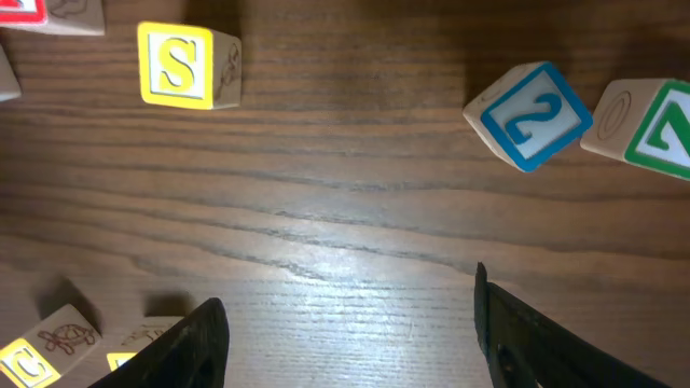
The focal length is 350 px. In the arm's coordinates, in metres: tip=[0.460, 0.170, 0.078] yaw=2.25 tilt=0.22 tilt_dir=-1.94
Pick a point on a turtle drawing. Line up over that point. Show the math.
Turtle drawing: at (70, 334)
Where the gripper would land: (360, 222)
Error right in the picture ≈ -0.167 m
Error up in the picture ≈ -0.073 m
Picture right, in the arm's axes = (cos(yaw), sin(yaw)) = (cos(2.25), sin(2.25)) = (-0.628, 0.778)
Picture up, in the arm's axes = (-sin(yaw), cos(yaw)) = (-0.778, -0.628)
Move = error right · picture right + error up · picture up = -0.167 · (-0.628, 0.778) + (-0.073) · (-0.778, -0.628) = (0.162, -0.084) m
New position = tip + move = (0.460, 0.170) + (0.162, -0.084) = (0.622, 0.086) m
Length of the move = √(0.162² + (-0.084)²) = 0.182 m
Lined up before moving (within 0.02 m)? 0.182 ≥ 0.02, so no
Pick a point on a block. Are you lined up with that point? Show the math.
Block: at (190, 55)
Where the gripper would land: (360, 222)
Error right in the picture ≈ -0.064 m
Error up in the picture ≈ 0.076 m
Picture right, in the arm's axes = (cos(yaw), sin(yaw)) = (cos(2.25), sin(2.25)) = (-0.628, 0.778)
Picture up, in the arm's axes = (-sin(yaw), cos(yaw)) = (-0.778, -0.628)
Move = error right · picture right + error up · picture up = -0.064 · (-0.628, 0.778) + 0.076 · (-0.778, -0.628) = (-0.019, -0.098) m
New position = tip + move = (0.460, 0.170) + (-0.019, -0.098) = (0.441, 0.072) m
Length of the move = √((-0.019)² + (-0.098)²) = 0.100 m
Lined up (within 0.02 m)? 0.100 ≥ 0.02, so no
